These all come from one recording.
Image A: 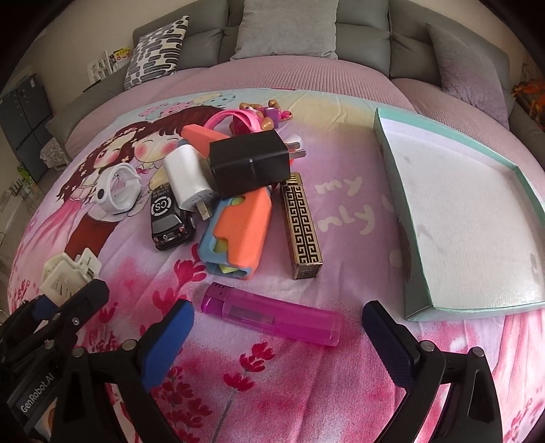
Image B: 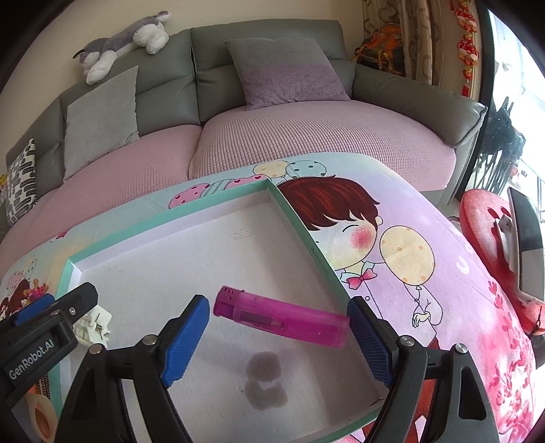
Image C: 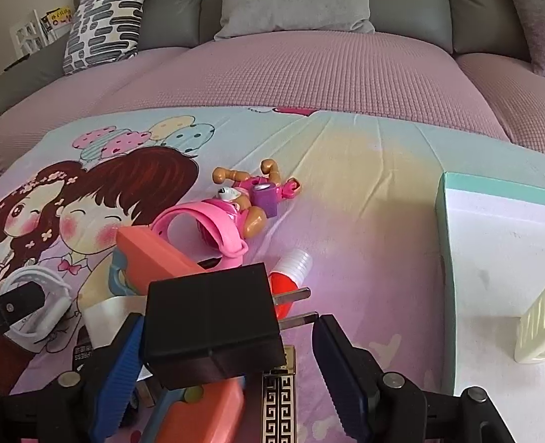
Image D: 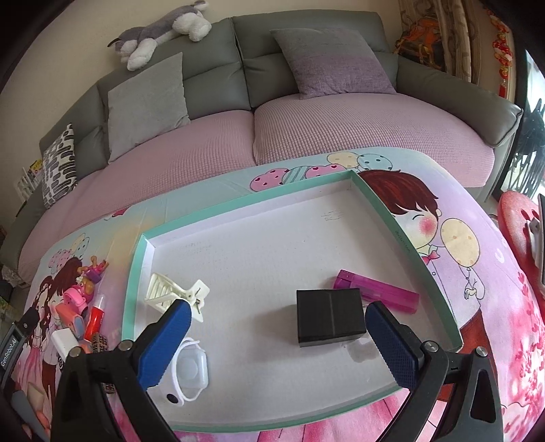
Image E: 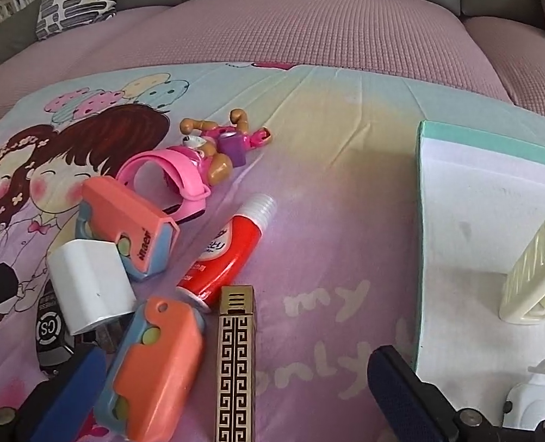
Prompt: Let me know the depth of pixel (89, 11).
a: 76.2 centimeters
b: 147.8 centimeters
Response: a

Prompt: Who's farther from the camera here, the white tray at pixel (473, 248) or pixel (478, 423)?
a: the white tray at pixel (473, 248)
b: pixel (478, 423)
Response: a

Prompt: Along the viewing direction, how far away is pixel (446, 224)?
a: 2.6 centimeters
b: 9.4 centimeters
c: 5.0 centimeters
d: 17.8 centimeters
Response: d

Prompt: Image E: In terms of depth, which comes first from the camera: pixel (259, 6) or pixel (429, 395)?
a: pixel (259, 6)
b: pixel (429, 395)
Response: b

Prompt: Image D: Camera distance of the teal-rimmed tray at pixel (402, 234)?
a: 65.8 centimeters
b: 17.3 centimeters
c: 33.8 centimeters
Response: b

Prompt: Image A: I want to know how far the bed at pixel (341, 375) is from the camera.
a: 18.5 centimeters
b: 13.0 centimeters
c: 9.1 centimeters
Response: c

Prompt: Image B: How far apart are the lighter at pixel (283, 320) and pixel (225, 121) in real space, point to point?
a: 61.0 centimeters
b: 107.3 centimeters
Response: a

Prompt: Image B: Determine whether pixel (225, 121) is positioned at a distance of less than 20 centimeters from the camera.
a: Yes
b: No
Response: b

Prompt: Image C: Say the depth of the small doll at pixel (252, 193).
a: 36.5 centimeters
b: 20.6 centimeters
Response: b

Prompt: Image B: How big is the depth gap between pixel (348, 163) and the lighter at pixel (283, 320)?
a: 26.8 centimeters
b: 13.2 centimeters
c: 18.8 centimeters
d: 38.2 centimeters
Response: c

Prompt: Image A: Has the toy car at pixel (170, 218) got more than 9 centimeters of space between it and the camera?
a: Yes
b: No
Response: a

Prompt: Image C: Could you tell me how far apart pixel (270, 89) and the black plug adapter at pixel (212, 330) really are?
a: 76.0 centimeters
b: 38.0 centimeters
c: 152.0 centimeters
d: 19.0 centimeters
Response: b

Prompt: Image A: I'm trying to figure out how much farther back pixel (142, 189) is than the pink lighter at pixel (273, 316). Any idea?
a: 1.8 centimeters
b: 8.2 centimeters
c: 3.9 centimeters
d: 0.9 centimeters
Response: b

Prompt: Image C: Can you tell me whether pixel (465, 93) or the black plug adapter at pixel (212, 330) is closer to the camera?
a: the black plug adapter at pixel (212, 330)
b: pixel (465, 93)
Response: a

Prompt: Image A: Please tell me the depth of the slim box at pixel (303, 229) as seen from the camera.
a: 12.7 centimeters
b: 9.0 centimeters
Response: a

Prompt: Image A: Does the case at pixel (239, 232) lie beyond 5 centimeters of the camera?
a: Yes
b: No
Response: a

